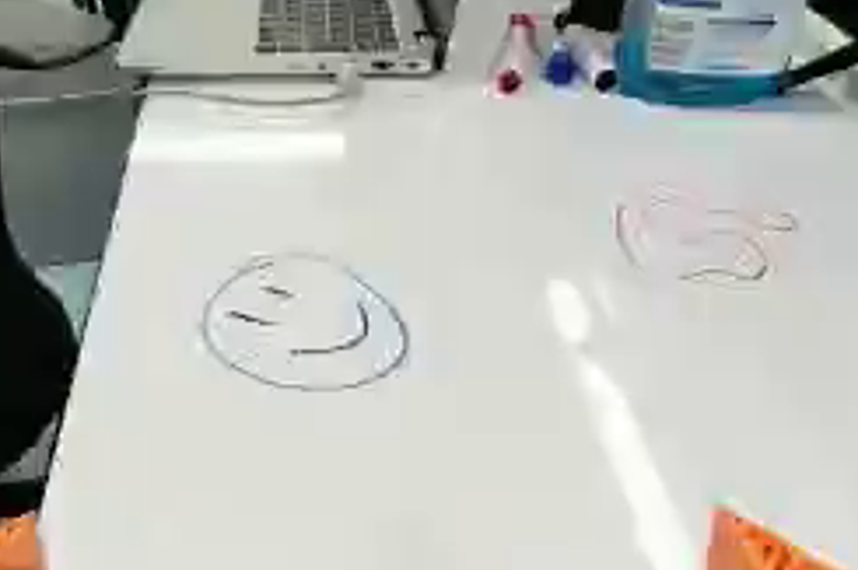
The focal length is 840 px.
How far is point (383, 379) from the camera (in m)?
0.348
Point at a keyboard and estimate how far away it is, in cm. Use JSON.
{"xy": [323, 5], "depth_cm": 66.5}
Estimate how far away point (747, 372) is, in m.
0.355
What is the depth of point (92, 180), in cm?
158.0
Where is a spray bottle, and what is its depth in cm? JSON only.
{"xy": [712, 33], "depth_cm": 52.5}
